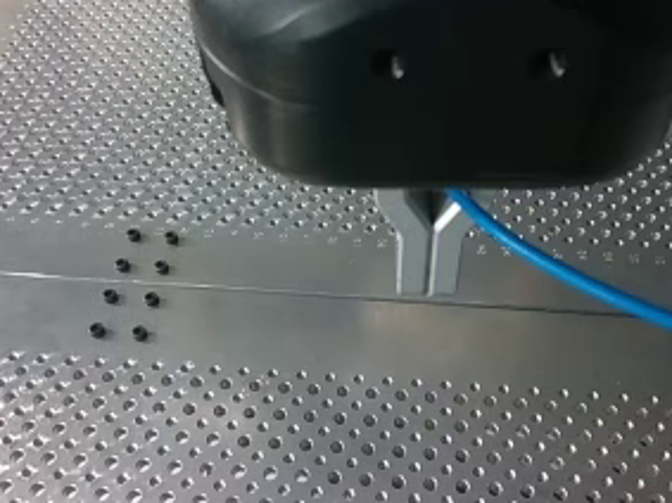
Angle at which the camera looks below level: 50 deg
